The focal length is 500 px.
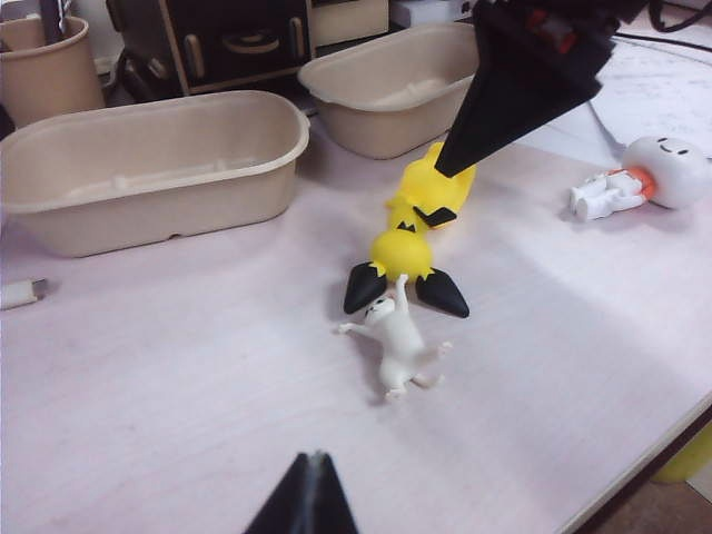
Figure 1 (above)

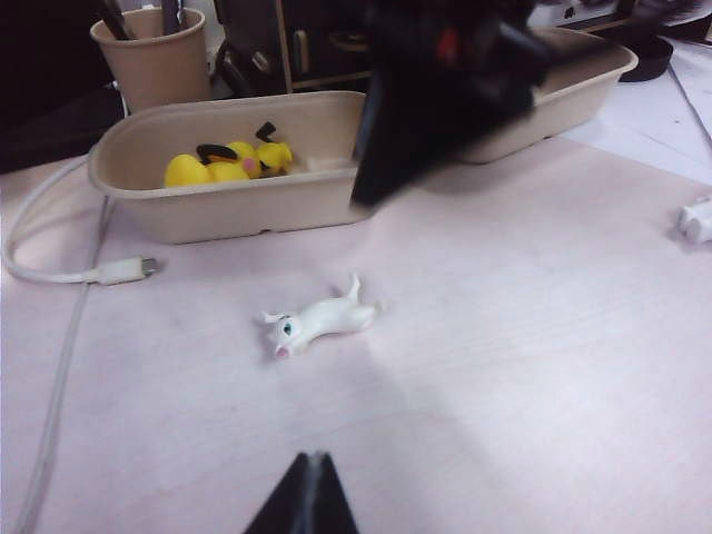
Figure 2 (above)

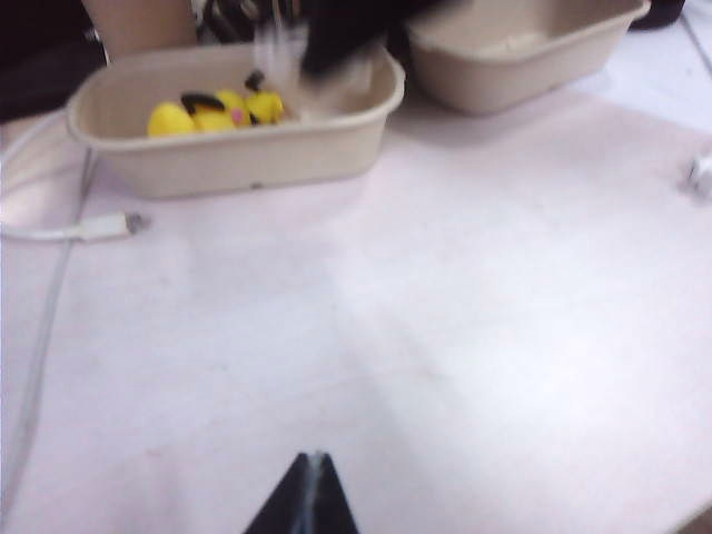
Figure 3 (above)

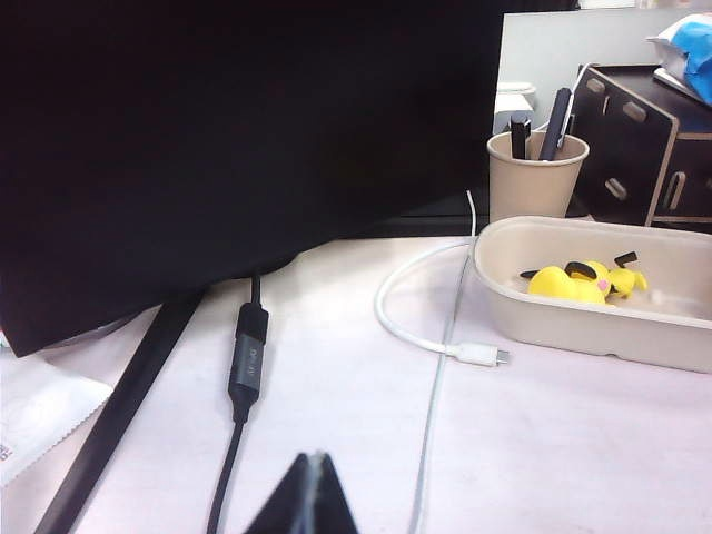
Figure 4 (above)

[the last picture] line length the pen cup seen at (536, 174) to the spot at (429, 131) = 0.08 m.
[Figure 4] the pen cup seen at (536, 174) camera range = 0.37 m.
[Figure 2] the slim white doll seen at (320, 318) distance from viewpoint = 0.26 m.
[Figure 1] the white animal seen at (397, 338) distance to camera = 0.23 m.
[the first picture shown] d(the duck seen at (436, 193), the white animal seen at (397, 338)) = 0.10 m.
